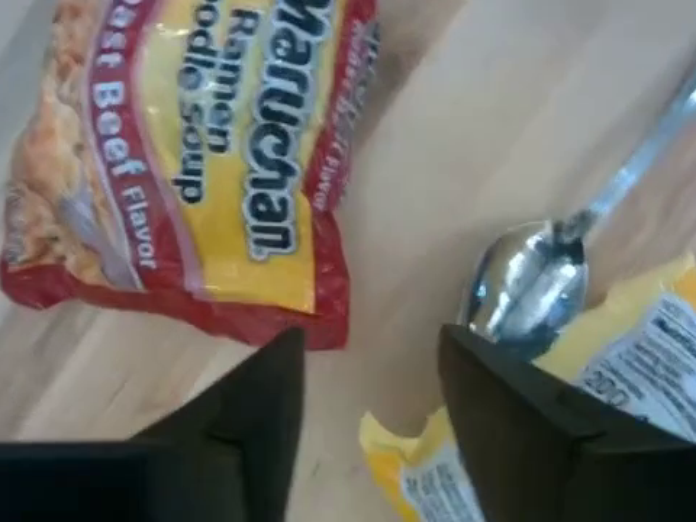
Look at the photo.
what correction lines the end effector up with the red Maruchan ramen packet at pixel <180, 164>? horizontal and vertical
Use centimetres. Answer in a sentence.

Adjust 5.2 cm left and 3.8 cm up.

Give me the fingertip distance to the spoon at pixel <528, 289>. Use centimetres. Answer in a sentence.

That's about 6.5 cm.

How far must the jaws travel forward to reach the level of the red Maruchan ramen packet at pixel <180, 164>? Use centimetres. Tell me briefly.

Still 2.9 cm.

